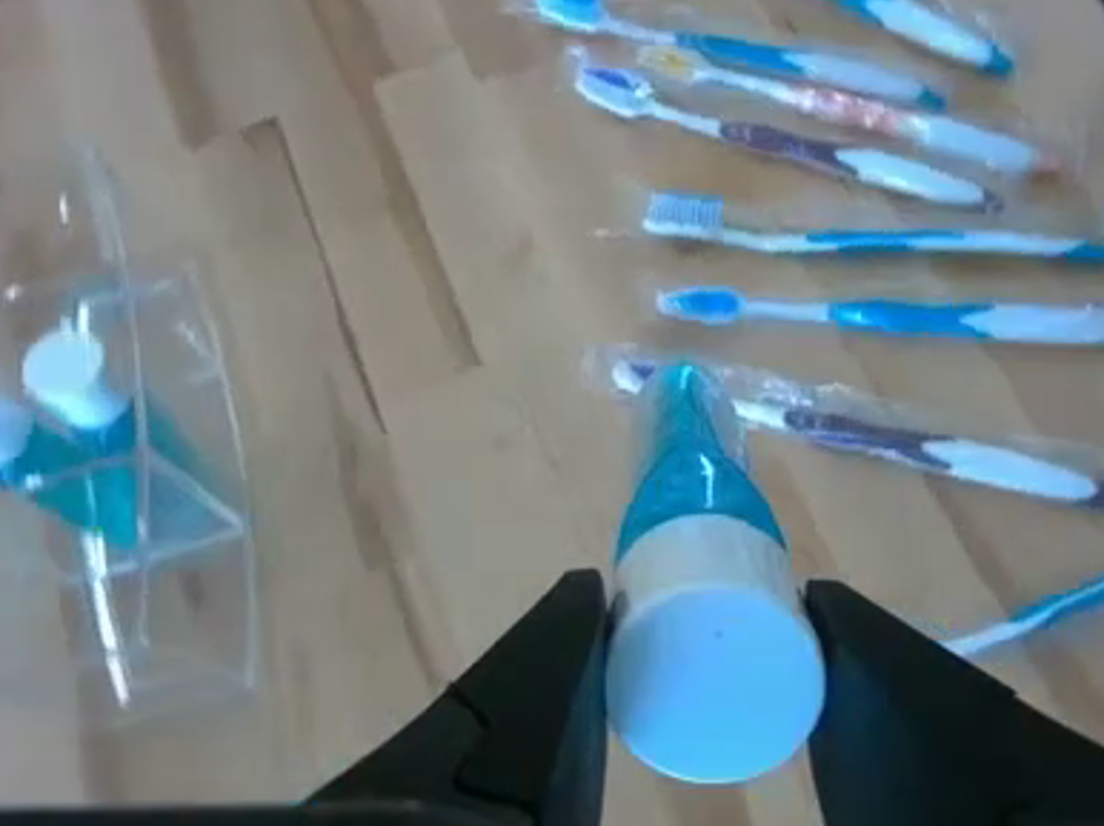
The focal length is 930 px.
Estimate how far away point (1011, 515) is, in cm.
34.1
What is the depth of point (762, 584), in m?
0.094
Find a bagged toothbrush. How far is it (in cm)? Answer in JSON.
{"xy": [599, 12], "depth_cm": 42.9}
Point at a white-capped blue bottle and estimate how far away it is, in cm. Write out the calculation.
Position in the image: (713, 644)
Opposite edges: (616, 573), (790, 573)
Apparent span = 790 - 616 = 174 px
Actual span ~ 1.9 cm
Depth = focal length * actual span / apparent span = 930 * 1.9 / 174 = 10.2 cm
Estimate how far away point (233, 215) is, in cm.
40.2
